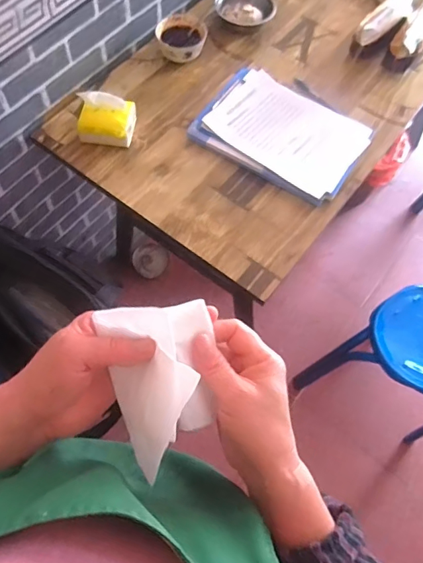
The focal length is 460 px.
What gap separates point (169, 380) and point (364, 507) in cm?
133.6

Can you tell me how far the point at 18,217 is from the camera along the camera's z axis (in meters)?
1.081

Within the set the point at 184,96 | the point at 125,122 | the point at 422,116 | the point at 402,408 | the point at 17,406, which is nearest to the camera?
the point at 17,406

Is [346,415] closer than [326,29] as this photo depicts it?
No

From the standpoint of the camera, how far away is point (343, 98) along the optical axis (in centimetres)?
103.4

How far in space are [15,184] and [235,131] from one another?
504 mm

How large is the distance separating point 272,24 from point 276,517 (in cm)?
111.6

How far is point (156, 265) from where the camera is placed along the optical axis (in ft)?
5.377

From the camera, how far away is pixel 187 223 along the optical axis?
879mm

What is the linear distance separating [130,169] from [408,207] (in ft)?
4.209

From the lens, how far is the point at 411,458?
1415 mm

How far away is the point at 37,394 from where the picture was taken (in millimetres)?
307

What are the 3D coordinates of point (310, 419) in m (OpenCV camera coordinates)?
(0.328, 0.459, 1.519)

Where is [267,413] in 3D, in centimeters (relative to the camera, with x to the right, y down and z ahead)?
(4.1, 9.8, 33.6)

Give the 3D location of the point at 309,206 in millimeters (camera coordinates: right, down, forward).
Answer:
(192, -148, 911)

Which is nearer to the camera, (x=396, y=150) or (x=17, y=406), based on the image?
(x=17, y=406)

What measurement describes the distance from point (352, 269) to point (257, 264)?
3.096 ft

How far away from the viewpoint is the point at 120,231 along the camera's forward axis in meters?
1.411

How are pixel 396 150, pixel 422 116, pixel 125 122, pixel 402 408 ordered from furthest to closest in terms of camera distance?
pixel 422 116, pixel 396 150, pixel 402 408, pixel 125 122

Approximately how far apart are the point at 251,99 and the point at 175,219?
324 millimetres

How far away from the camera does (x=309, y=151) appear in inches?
36.77

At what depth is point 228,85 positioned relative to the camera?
1.008 m

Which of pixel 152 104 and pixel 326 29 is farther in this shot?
pixel 326 29
